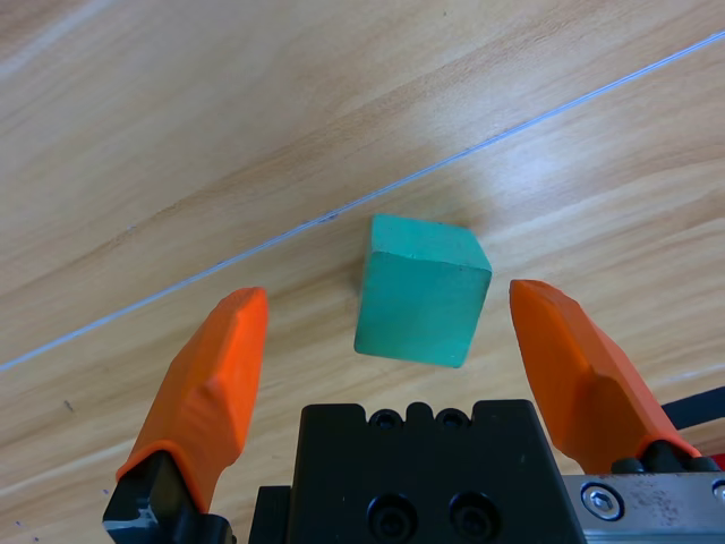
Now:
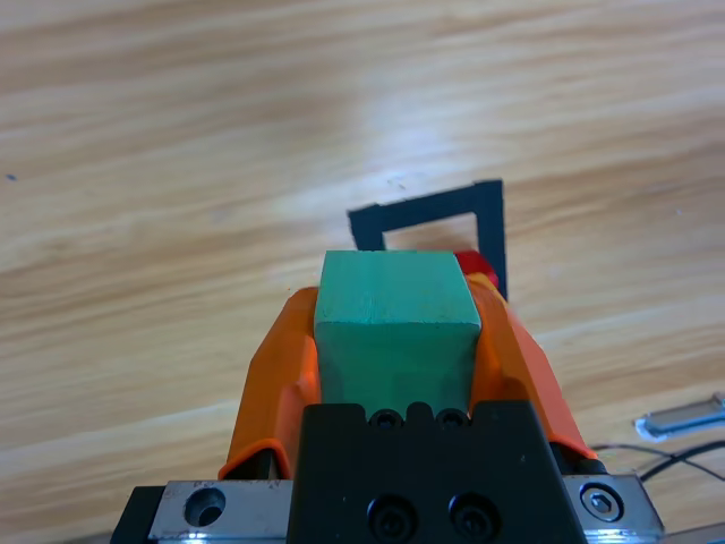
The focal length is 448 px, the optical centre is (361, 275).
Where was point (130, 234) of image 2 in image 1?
hidden
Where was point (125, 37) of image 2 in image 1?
[296, 311]
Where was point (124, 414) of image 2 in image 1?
out of view
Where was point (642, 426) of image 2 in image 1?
out of view
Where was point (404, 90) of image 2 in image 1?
[651, 292]
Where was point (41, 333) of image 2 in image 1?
out of view
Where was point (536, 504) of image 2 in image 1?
on the gripper
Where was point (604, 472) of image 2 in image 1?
on the gripper
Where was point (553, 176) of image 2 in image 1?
out of view
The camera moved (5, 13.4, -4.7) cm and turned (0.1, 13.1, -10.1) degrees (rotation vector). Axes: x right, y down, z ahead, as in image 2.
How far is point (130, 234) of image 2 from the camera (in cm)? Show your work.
In image 1: hidden, so can't triangulate
Estimated depth ≈ 28.1 cm
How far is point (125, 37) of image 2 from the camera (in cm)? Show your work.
In image 1: (296, 311)
Lens distortion: small
With the camera's turn undone = (296, 311) rotated by (-0.1, -13.1, 10.1) degrees = (180, 292)
Parallax in y = 292 − 37 = 255 px
Pixels from centre = 292 − 275 = 17 px
Depth = (focal length × move down − pixels from centre × move ahead) ÷ parallax = (448 × 13.4 − 17 × (-4.7)) ÷ 255 = (6003.2 − (-79.9)) ÷ 255 = 6083.1 ÷ 255 = 23.9 cm
